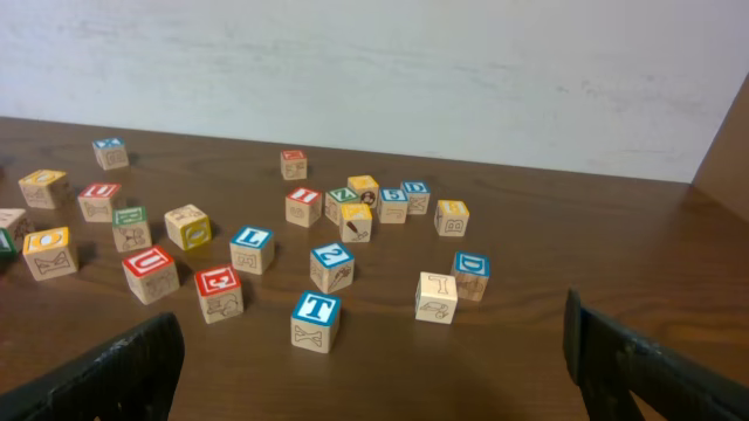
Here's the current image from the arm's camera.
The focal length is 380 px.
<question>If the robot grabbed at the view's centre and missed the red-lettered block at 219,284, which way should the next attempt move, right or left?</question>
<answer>Left</answer>
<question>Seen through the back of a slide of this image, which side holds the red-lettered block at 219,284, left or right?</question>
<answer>Right</answer>
